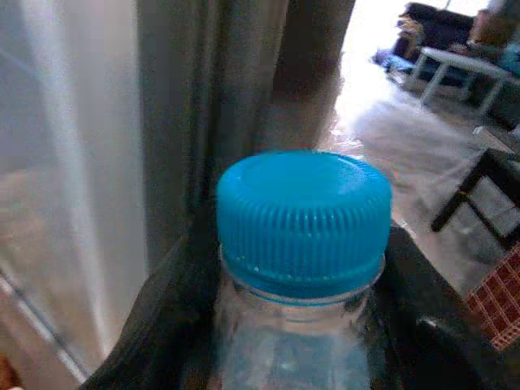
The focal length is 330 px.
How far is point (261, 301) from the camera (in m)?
0.06
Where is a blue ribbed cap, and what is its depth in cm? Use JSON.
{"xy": [304, 215], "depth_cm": 5.4}
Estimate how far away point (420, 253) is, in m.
0.07
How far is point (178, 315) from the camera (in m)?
0.06
